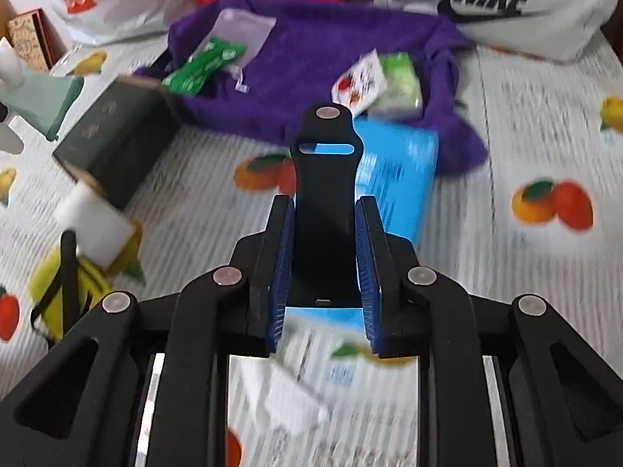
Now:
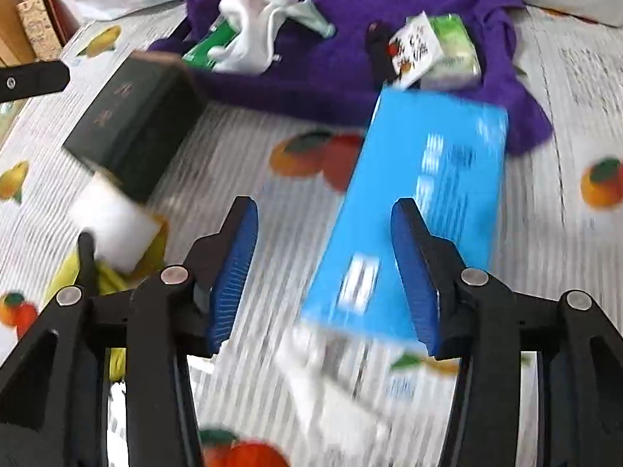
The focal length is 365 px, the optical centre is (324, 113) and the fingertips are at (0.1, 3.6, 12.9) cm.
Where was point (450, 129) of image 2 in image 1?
[384, 149]
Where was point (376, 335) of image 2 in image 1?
[321, 327]
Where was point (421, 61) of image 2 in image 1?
[368, 93]
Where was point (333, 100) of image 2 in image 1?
[292, 126]
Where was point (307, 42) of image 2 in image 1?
[273, 74]
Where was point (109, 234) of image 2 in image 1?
[90, 234]
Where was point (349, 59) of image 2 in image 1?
[308, 91]
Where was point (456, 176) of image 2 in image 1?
[385, 187]
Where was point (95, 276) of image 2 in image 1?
[75, 270]
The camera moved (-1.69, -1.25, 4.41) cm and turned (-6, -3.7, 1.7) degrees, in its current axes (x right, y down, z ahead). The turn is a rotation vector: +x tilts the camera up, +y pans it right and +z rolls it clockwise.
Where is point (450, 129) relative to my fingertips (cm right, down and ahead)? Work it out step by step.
Match in image 1: (384, 149)
Lens distortion: too large to triangulate
Depth by eye ≈ 21.0 cm
Right of the camera ≈ 7.6 cm
Down from the camera ≈ 0.9 cm
From the fingertips = (right, down, depth) − fingertips = (7.6, 0.9, 21.0) − (0.1, 3.6, 12.9) = (7.5, -2.7, 8.1) cm
Between the fingers? no
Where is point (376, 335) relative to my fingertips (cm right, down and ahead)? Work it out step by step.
Match in image 1: (321, 327)
Lens distortion: too large to triangulate
Depth by eye ≈ 14.9 cm
Right of the camera ≈ 2.5 cm
Down from the camera ≈ 10.5 cm
From the fingertips = (right, down, depth) − fingertips = (2.5, 10.5, 14.9) − (0.1, 3.6, 12.9) = (2.4, 6.9, 2.0) cm
Between the fingers? no
